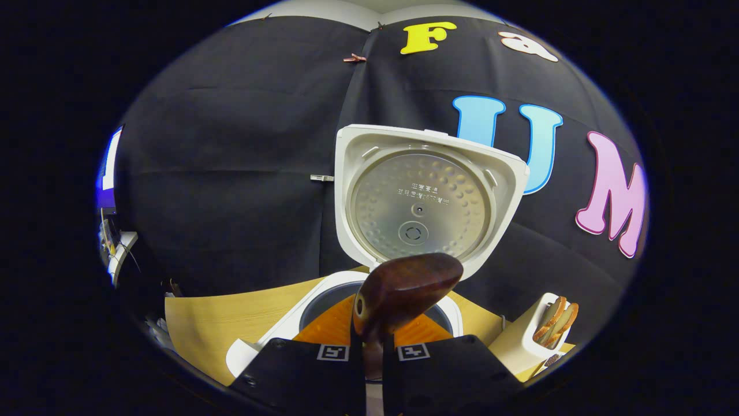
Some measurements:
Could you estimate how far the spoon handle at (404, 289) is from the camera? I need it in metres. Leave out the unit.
0.061

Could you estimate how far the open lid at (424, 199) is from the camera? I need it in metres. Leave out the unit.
0.233

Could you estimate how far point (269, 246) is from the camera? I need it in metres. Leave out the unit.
0.835

